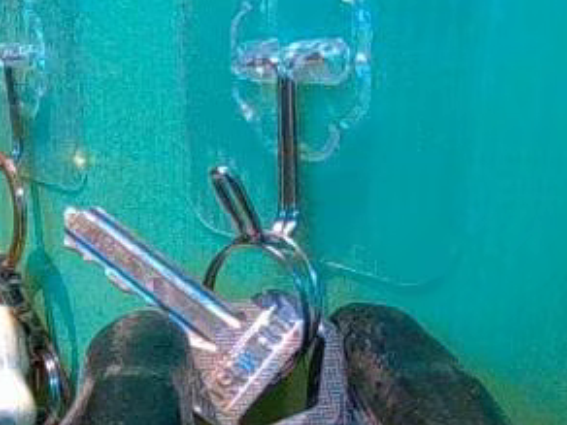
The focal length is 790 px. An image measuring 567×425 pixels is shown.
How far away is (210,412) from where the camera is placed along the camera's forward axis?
3.93 inches

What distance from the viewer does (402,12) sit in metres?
0.096

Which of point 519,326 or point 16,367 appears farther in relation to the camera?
point 16,367

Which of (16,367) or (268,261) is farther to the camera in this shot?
(16,367)

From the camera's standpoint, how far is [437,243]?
9.5 cm

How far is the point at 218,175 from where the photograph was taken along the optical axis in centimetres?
11.8

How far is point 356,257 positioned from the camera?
104 millimetres

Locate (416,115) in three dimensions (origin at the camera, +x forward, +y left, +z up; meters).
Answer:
(0.096, -0.015, 0.011)

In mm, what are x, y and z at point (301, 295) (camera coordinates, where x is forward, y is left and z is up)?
(103, -2, -11)

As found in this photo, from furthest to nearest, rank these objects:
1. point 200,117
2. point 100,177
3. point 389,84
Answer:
1. point 100,177
2. point 200,117
3. point 389,84

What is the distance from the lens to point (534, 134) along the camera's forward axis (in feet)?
0.282

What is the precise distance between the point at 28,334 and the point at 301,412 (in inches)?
3.64

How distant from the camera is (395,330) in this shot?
0.095 metres

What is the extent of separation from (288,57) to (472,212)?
1.36 inches

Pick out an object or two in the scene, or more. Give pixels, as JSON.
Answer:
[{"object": "key ring", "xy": [261, 259]}]

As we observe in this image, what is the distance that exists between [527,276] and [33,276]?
0.126 meters

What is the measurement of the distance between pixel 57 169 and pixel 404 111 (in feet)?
0.297

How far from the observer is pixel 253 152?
0.382ft
